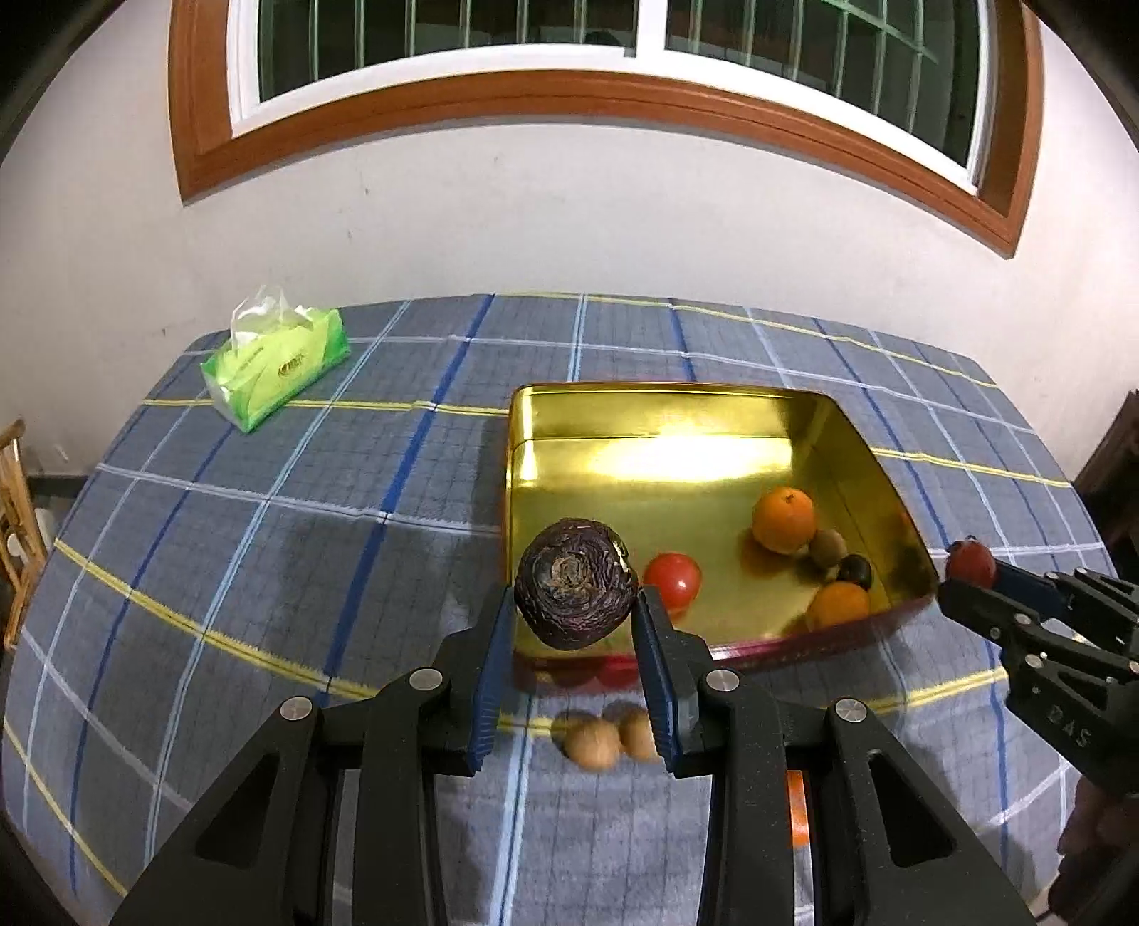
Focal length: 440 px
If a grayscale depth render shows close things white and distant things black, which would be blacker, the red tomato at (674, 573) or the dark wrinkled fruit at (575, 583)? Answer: the red tomato
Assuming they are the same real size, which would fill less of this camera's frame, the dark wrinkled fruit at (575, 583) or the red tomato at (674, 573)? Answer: the red tomato
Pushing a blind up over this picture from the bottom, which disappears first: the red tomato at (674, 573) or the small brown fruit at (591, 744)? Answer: the small brown fruit
